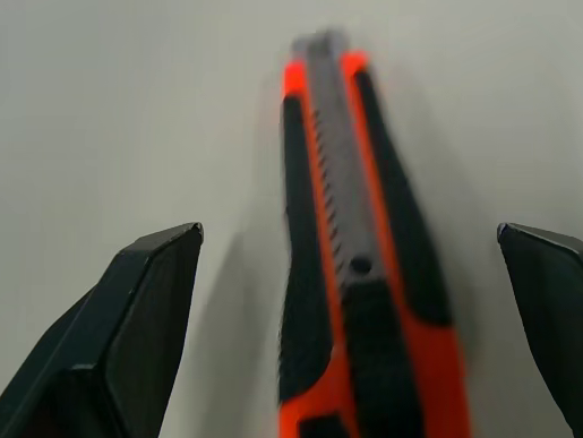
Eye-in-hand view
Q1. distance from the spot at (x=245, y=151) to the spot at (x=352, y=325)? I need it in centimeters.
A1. 7.3 centimeters

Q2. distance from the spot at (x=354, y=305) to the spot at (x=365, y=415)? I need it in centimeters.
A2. 2.1 centimeters

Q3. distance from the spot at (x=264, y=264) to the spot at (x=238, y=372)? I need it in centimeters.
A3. 2.8 centimeters

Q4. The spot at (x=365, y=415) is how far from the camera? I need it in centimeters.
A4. Close to 7.6 centimeters.

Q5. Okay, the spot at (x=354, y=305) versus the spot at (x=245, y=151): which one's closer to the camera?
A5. The spot at (x=354, y=305), by the look of it.

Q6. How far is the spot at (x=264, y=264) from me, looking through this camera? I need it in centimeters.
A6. 11.8 centimeters, roughly.

